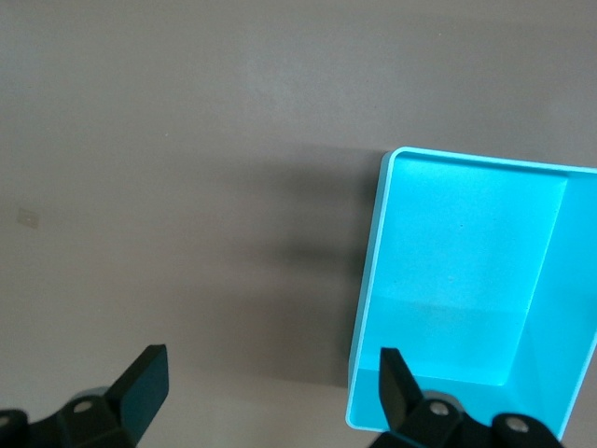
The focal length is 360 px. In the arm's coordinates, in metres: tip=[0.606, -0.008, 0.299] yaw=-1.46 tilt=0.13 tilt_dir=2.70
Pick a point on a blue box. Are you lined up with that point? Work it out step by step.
Blue box: at (479, 285)
Where the gripper would land: (306, 220)
Offset right in the image ≈ 0.220 m
Offset up in the image ≈ -0.085 m
Image right, in the arm's axes = (cos(yaw), sin(yaw)) = (cos(-1.46), sin(-1.46)) = (0.111, -0.994)
Image up, in the arm's axes = (-sin(yaw), cos(yaw)) = (0.994, 0.111)
Move = offset right · image right + offset up · image up = 0.220 · (0.111, -0.994) + (-0.085) · (0.994, 0.111) = (-0.060, -0.228) m
Target = tip + move = (0.606, -0.008) + (-0.060, -0.228) = (0.546, -0.236) m
Length of the move = √((-0.060)² + (-0.228)²) = 0.236 m
Lined up (within 0.02 m)? 0.236 ≥ 0.02, so no
